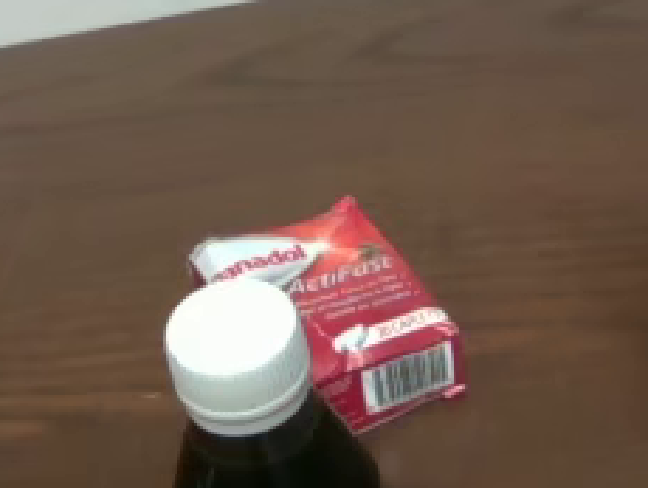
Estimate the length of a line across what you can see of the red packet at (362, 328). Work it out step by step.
Actual size ≈ 8.5 cm
Opposite edges: (265, 231), (432, 399)
Size in pixels = √((432 - 265)² + (399 - 231)²) = 237 px
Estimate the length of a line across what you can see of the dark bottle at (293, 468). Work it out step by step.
Actual size ≈ 4.7 cm
Opposite edges: (176, 480), (370, 461)
Size in pixels = √((370 - 176)² + (480 - 461)²) = 195 px
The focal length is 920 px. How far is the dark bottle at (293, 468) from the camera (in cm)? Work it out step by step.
Depth = focal length · actual size / size in pixels = 920 · 4.7 / 195 = 22.2 cm
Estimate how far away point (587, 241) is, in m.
0.360
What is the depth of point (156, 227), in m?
0.426
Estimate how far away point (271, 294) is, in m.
0.203
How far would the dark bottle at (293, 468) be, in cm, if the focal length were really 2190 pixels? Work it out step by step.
Depth = focal length · actual size / size in pixels = 2190 · 4.7 / 195 = 52.8 cm
